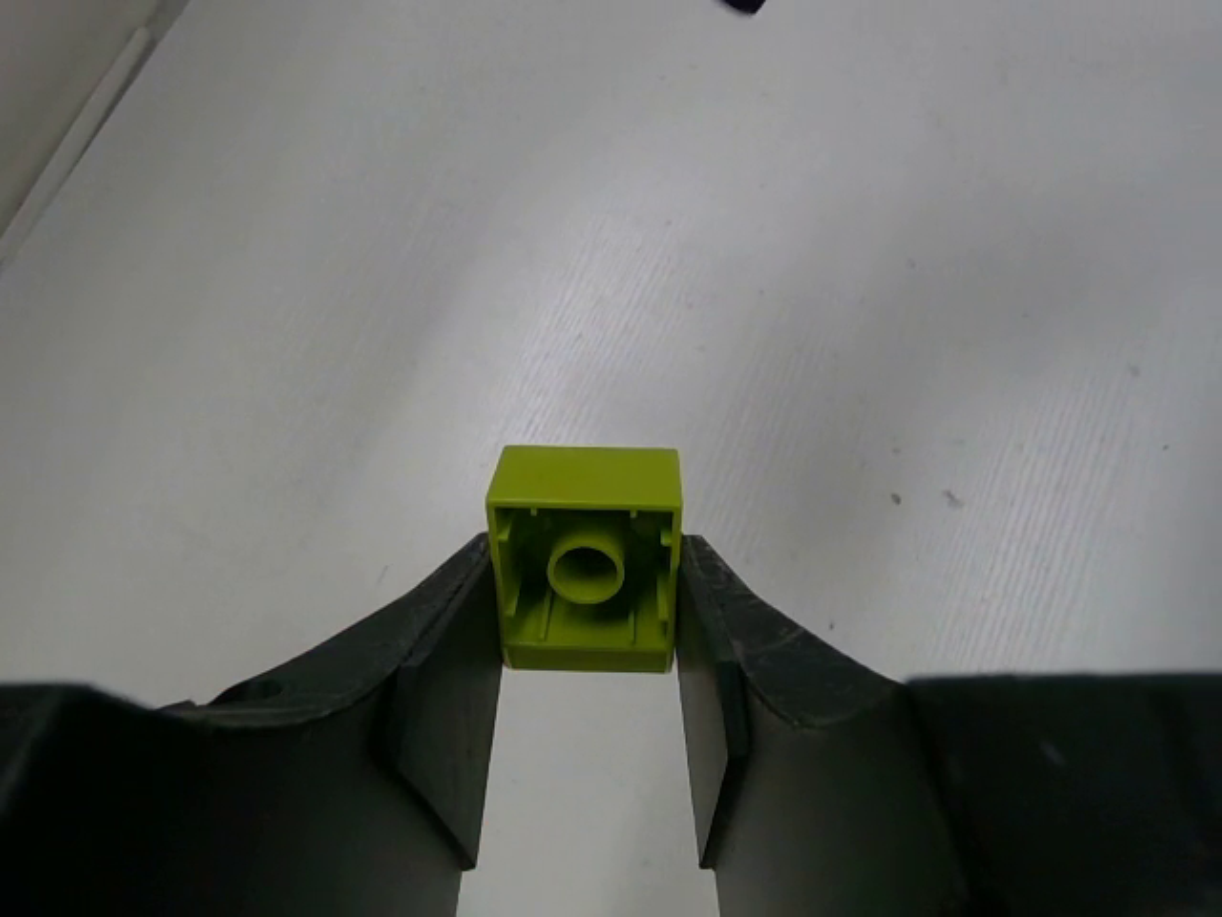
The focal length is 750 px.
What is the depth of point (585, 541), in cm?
12.2
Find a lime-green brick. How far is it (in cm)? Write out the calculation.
Position in the image: (583, 520)
Opposite edges: (579, 669), (586, 448)
Size in pixels = √((586 − 579)² + (669 − 448)²) = 221 px
Physical size ≈ 4.1 cm
Distance from the camera = focal length × physical size ÷ size in pixels = 750 × 4.1 ÷ 221 = 13.9 cm
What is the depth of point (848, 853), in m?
0.05
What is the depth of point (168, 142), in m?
0.43
